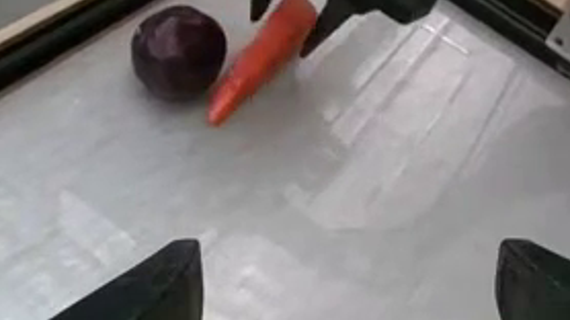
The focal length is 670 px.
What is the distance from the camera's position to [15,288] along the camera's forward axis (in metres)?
0.377

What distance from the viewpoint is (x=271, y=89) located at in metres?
0.526

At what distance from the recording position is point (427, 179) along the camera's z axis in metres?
0.512

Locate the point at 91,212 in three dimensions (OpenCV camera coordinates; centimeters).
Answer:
(-12.2, 3.3, 41.8)

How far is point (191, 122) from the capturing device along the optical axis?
0.484 metres

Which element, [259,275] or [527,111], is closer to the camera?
[259,275]

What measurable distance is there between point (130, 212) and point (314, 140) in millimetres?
153

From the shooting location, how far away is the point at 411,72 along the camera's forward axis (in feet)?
1.916

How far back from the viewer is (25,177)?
42.1 centimetres

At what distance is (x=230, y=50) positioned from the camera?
0.539 metres

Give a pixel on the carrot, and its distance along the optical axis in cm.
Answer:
(259, 62), 49.8 cm

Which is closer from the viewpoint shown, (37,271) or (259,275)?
(37,271)

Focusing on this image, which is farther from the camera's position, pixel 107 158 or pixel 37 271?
pixel 107 158

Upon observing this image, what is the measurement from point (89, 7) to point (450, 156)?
305 millimetres

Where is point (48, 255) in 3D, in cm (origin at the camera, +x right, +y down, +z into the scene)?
(-14.0, 5.7, 39.4)

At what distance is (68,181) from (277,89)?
181mm

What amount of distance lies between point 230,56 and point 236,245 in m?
0.172

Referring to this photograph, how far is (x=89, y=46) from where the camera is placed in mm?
501
